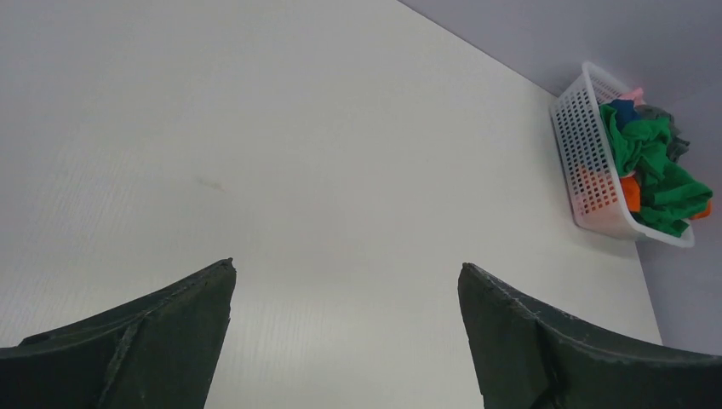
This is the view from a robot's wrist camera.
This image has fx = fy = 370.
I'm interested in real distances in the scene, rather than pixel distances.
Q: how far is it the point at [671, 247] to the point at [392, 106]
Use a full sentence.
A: Between the point at [671, 247] and the point at [392, 106], the distance is 70.0 centimetres.
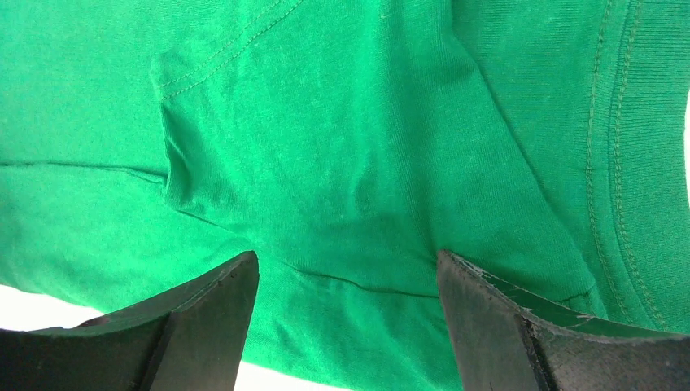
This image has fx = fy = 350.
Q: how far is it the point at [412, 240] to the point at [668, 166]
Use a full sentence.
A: Between the point at [412, 240] and the point at [668, 166], the distance is 8.8 centimetres.
